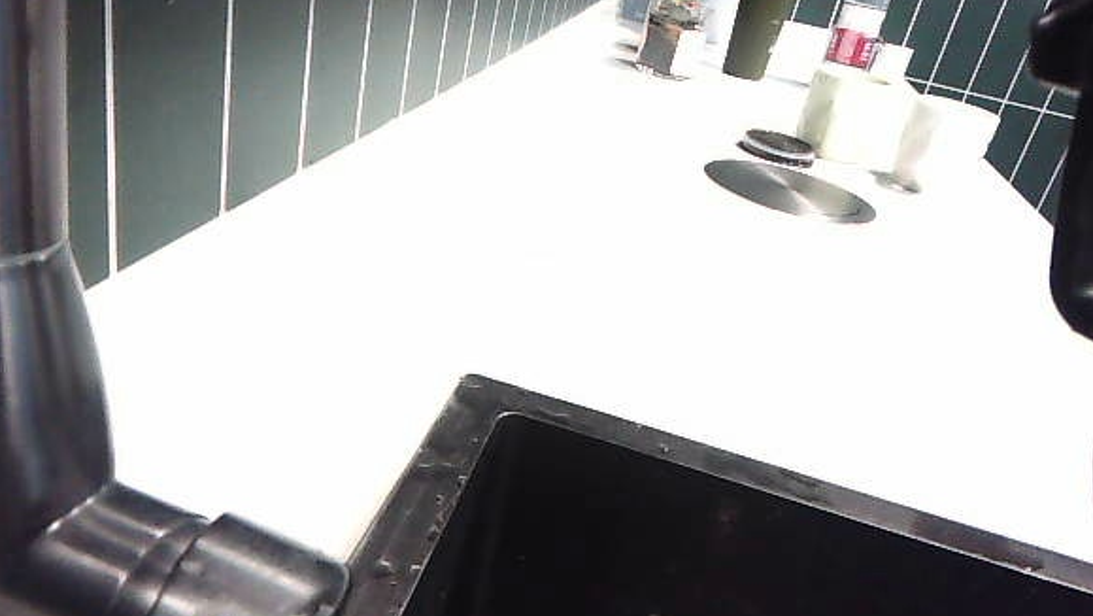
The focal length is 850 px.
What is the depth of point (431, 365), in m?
0.424
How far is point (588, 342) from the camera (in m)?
0.478
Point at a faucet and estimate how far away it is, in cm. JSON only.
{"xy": [61, 594], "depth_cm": 16.1}
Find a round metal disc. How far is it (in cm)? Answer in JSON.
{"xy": [786, 189], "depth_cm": 83.8}
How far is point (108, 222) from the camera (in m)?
0.315
